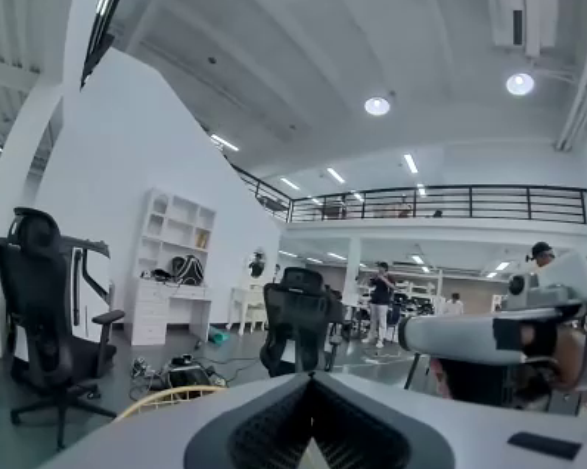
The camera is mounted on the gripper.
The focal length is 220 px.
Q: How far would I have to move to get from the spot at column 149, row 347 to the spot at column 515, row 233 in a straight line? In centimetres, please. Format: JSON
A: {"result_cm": 614.6}
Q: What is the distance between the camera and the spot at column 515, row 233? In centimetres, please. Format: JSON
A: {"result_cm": 315.5}
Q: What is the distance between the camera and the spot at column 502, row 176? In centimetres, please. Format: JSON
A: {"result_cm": 445.9}
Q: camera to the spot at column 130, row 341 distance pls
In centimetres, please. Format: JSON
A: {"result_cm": 202.4}
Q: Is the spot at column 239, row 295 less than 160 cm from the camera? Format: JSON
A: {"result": false}
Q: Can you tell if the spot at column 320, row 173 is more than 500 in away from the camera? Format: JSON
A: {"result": false}
